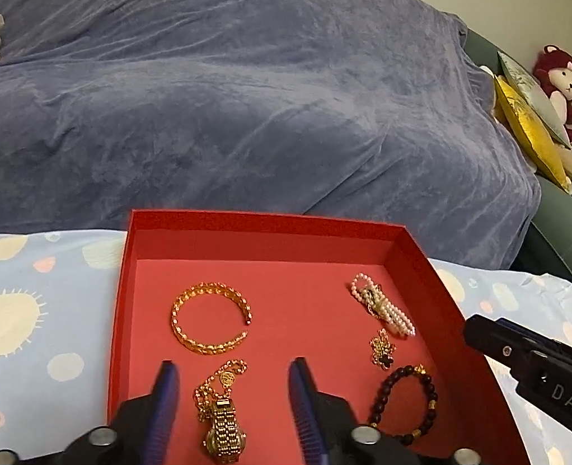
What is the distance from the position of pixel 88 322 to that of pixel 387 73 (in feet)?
3.768

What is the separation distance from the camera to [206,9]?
0.857 meters

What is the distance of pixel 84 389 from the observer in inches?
6.43

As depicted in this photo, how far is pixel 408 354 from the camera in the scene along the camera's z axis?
254mm

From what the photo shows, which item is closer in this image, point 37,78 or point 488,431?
point 488,431

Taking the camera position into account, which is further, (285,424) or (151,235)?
(151,235)

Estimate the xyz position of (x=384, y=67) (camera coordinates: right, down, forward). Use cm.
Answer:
(34.8, -56.5, 105.9)

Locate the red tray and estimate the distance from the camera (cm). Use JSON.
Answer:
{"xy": [308, 319], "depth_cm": 25.8}

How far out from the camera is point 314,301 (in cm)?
27.4

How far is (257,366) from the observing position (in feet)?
0.702

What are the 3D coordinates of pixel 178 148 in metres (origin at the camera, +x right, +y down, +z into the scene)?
(-0.203, -0.168, 0.641)

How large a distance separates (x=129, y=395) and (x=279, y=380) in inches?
3.80

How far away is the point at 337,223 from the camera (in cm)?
29.1

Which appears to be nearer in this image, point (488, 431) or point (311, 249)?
point (488, 431)

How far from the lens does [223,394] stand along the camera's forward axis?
0.626 ft

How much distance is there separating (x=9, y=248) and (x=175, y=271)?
0.491 ft

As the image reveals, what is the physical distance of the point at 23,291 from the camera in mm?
201

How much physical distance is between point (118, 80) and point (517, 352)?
78.6cm
